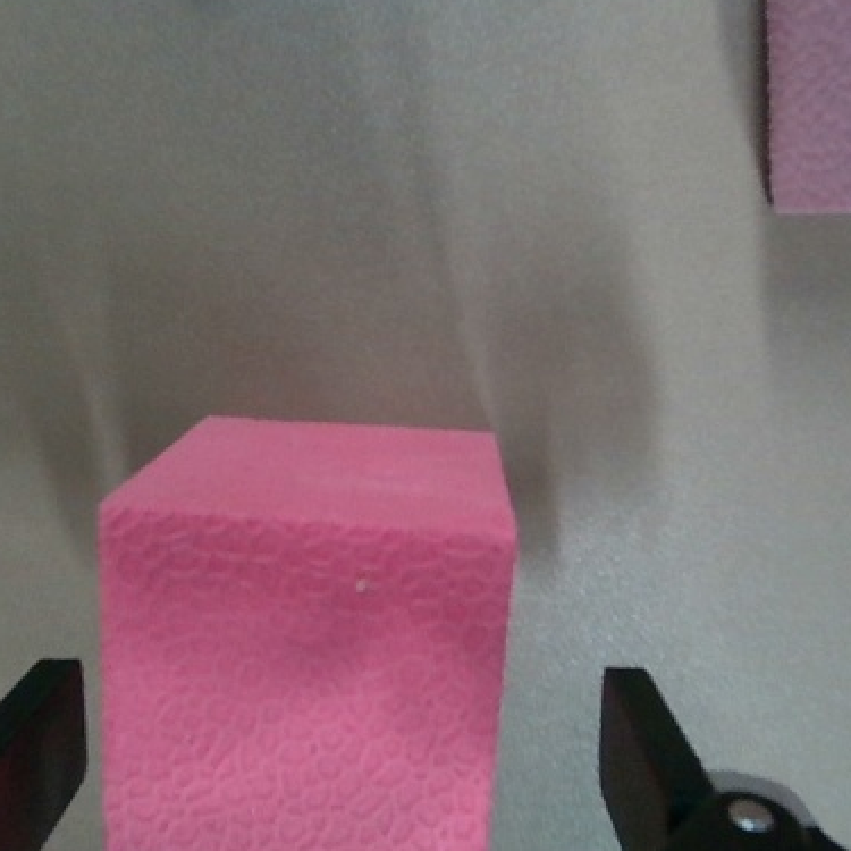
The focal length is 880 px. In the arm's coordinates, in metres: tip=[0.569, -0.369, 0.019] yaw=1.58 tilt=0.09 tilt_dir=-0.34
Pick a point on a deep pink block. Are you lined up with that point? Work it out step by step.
Deep pink block: pixel (309, 656)
Where the gripper would land: (344, 712)
Offset right in the image: about -0.001 m
Offset up in the image: about 0.029 m
Image right, in the arm's axes = (cos(yaw), sin(yaw)) = (cos(1.58), sin(1.58)) = (-0.009, 1.000)
Image up, in the arm's axes = (-sin(yaw), cos(yaw)) = (-1.000, -0.009)
Move = offset right * image right + offset up * image up = -0.001 * (-0.009, 1.000) + 0.029 * (-1.000, -0.009) = (-0.029, -0.001) m
Goal = tip + move = (0.569, -0.369) + (-0.029, -0.001) = (0.540, -0.370) m
Length of the move = sqrt((-0.029)^2 + (-0.001)^2) = 0.029 m
Lined up (within 0.02 m)? 0.029 >= 0.02, so no
